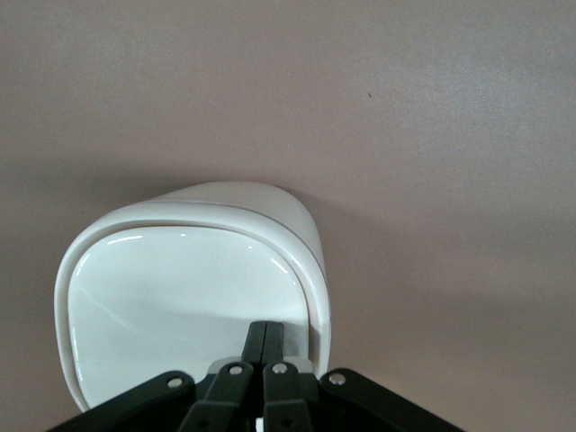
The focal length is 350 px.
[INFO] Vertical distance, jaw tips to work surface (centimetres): 12.9
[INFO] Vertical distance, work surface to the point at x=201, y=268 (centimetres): 13.8
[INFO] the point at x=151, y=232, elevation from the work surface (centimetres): 13.7
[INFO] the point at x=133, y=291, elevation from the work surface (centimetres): 13.8
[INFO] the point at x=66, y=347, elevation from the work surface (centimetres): 13.5
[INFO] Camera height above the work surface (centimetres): 26.7
